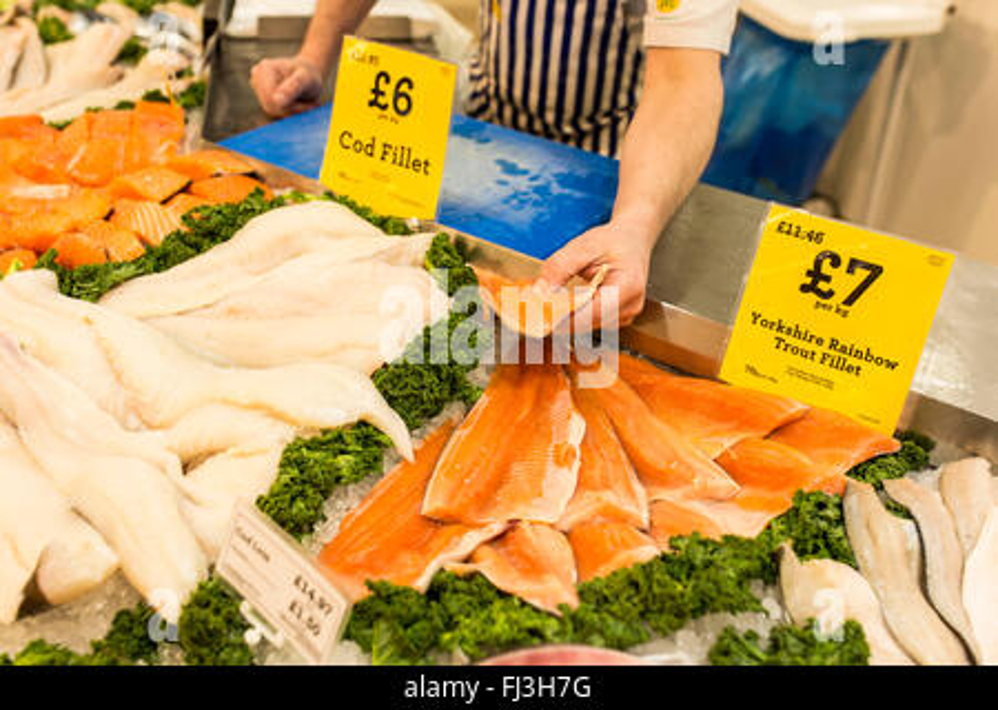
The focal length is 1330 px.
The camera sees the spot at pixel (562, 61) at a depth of 2.12 metres.
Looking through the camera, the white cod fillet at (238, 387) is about 1.42 metres away.
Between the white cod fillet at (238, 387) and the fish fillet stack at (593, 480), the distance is 0.39 metres.
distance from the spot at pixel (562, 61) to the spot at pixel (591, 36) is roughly 0.07 metres
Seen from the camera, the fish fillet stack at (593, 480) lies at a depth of 1.40 metres.
